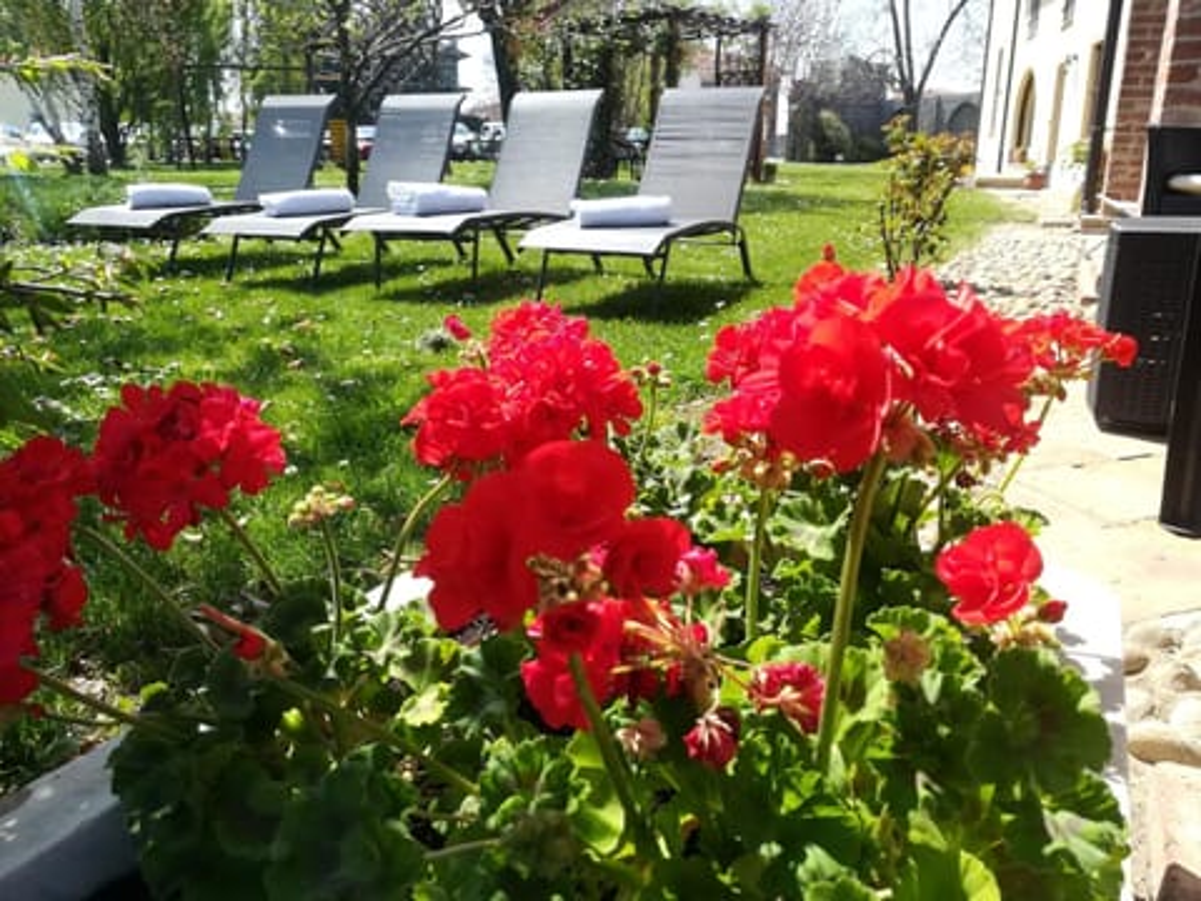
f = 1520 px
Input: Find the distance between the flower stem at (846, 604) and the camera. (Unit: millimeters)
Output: Somewhere near 629 millimeters.
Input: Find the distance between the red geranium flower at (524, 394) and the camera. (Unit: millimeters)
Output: Somewhere near 681 millimeters.
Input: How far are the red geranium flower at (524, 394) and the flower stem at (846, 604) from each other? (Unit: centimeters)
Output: Around 17.1 centimeters, point to point.
